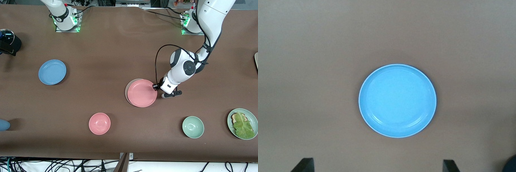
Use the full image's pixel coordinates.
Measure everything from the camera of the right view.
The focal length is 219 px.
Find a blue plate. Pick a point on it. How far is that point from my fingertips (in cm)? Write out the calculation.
Where the fingertips would meet: at (380, 164), depth ≈ 16.4 cm
Blue plate: at (397, 100), depth ≈ 58.1 cm
Forward = object depth - fingertip depth = 58.1 - 16.4 = 41.7 cm
Right of the fingertips ≈ 1.8 cm
Down from the fingertips ≈ -1.9 cm
Straight-line distance = √(forward² + right² + down²) = √(41.7² + 1.8² + (-1.9)²) = 41.8 cm
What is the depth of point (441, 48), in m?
0.547
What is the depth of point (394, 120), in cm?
59.5
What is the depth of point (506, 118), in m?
0.590
